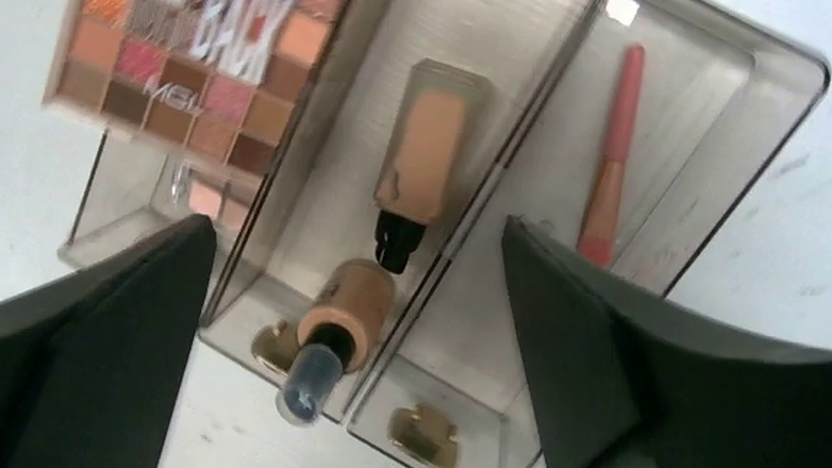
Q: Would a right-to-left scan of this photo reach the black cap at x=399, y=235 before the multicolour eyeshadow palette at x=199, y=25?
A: Yes.
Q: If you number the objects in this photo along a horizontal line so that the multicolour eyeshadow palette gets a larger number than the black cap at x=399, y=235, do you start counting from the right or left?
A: Right.
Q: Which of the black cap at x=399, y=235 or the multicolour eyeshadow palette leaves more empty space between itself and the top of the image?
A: The black cap.
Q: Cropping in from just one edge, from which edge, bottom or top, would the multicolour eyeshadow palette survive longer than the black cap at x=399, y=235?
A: Bottom.
